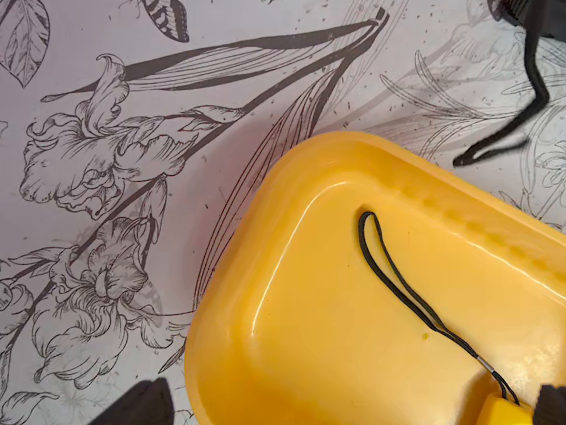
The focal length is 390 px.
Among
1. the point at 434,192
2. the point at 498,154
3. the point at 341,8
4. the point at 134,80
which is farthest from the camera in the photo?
the point at 134,80

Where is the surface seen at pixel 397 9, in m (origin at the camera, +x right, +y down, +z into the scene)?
(0.082, -0.136, 0.262)

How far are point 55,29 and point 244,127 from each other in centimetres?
15.5

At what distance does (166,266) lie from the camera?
28.5cm

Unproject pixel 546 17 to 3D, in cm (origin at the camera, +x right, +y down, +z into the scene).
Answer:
(16.9, -11.8, 21.8)

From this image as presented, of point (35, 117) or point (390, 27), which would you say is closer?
point (390, 27)

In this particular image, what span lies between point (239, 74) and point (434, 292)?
0.634 feet

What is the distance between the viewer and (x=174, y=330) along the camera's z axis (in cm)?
28.1

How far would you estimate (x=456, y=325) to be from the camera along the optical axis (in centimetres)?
24.0

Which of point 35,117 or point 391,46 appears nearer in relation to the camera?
point 391,46

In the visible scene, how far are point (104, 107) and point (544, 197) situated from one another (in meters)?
0.309

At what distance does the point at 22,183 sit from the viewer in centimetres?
31.0

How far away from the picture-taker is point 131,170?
0.964ft

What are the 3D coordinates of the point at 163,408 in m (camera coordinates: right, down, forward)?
(-0.028, 0.045, 0.109)

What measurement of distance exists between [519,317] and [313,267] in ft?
0.449

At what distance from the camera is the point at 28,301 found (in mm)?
303

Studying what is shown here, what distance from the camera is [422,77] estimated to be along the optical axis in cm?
25.6

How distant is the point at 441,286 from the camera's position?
0.798 ft

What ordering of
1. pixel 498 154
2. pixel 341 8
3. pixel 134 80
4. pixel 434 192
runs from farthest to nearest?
pixel 134 80
pixel 341 8
pixel 498 154
pixel 434 192

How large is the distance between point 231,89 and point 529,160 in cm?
21.1

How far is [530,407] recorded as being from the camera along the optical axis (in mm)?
221

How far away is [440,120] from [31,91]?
290 mm

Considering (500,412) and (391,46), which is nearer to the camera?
(500,412)
